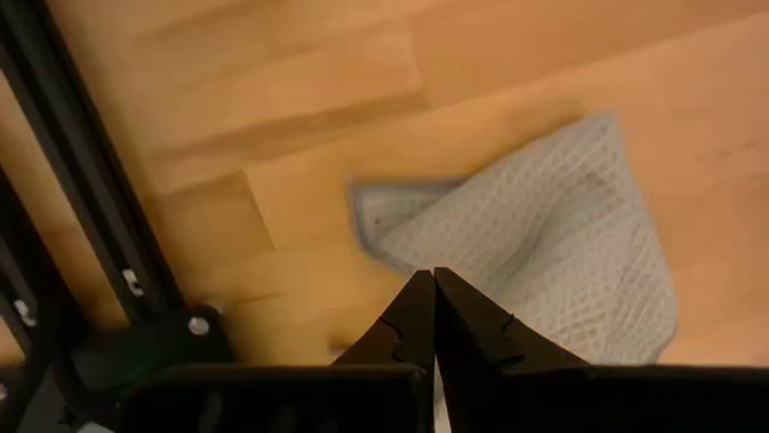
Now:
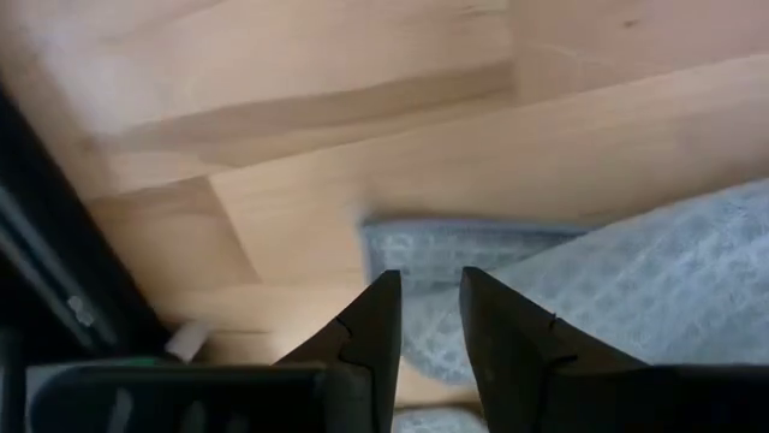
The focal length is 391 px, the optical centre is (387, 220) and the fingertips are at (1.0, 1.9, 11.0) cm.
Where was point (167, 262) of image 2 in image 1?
[202, 243]
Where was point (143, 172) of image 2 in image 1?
[193, 173]
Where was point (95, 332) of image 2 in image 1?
[144, 304]
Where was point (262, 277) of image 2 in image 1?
[276, 245]
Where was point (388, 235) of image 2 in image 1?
[366, 195]
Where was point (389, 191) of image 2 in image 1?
[363, 166]
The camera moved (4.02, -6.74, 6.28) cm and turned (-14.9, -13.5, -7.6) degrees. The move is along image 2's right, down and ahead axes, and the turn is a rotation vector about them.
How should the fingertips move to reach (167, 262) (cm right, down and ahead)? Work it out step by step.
In image 1: (202, 243)
Lens distortion: small
Without the rotation = (202, 243) rotated by (14.9, 13.5, 7.6) degrees = (307, 125)
Disparity in x = 307 - 167 = 140 px
Pixels from centre = 307 - 387 = -80 px
Depth = (focal length * move right - pixels from centre * move ahead) / disparity = (391 * 4.02 - (-80) * 6.28) / 140 = (1571.82 - (-502.4)) / 140 = 2074.22 / 140 = 14.8 cm
Right of the camera = (x - centre x) * depth / focal length = (167 - 387) * 14.8 / 391 = -8.3 cm
Down from the camera = (y - centre y) * depth / focal length = (262 - 220) * 14.8 / 391 = 1.6 cm
From the fingertips = (right, down, depth) - fingertips = (-8.3, 1.6, 14.8) - (1.0, 1.9, 11.0) = (-9.3, -0.3, 3.8) cm
Is that point where the fingertips would close? no
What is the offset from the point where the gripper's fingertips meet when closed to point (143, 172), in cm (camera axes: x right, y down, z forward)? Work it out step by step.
In image 1: (193, 173)
Lens distortion: small
Without the rotation = (193, 173) rotated by (14.9, 13.5, 7.6) degrees = (302, 53)
Disparity in x = 302 - 143 = 159 px
Pixels from centre = 302 - 387 = -85 px
Depth = (focal length * move right - pixels from centre * move ahead) / disparity = (391 * 4.02 - (-85) * 6.28) / 159 = (1571.82 - (-533.8)) / 159 = 2105.62 / 159 = 13.2 cm
Right of the camera ~ -8.4 cm
Down from the camera ~ -1.6 cm
From the fingertips = (right, down, depth) - fingertips = (-8.4, -1.6, 13.2) - (1.0, 1.9, 11.0) = (-9.4, -3.5, 2.2) cm
Is that point where the fingertips would close? no
